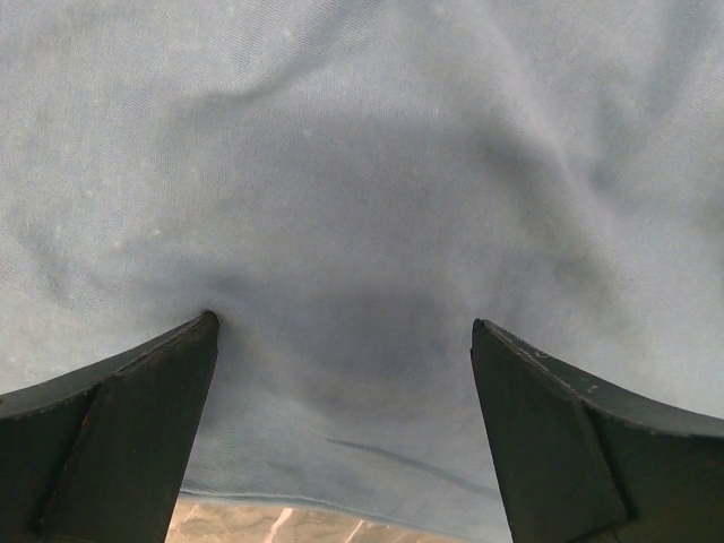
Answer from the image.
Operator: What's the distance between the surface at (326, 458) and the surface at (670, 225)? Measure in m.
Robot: roughly 0.156 metres
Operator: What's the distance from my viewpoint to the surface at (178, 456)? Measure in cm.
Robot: The surface at (178, 456) sits about 12.0 centimetres away.
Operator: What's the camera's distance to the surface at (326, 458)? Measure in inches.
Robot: Around 6.8 inches.
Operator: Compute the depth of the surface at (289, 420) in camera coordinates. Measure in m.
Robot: 0.166 metres.
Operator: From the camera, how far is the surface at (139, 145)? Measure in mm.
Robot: Close to 135 millimetres.
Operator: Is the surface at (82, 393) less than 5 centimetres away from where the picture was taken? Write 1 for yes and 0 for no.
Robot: 0
